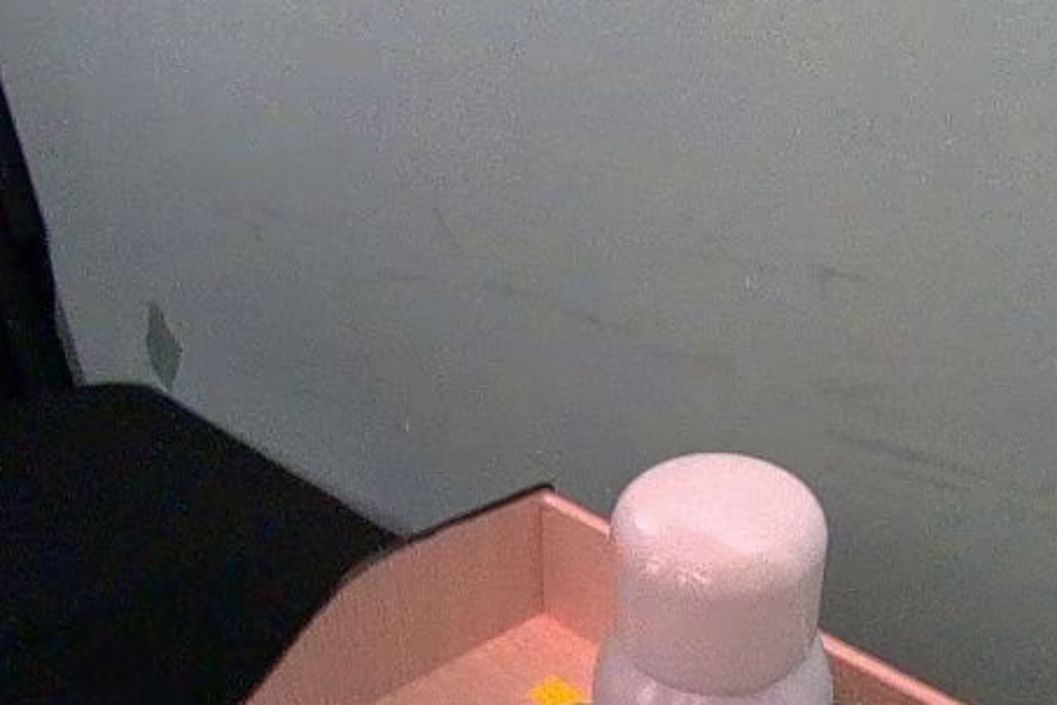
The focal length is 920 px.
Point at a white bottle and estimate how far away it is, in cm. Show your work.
Position in the image: (712, 696)
Opposite edges: (593, 700), (831, 691)
Size in pixels = √((831 − 593)² + (700 − 691)²) = 238 px
Real size ≈ 3.8 cm
Depth = focal length × real size / size in pixels = 920 × 3.8 / 238 = 14.7 cm
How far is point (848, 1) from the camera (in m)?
0.291
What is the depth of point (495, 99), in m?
0.409
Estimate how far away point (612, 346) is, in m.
0.412
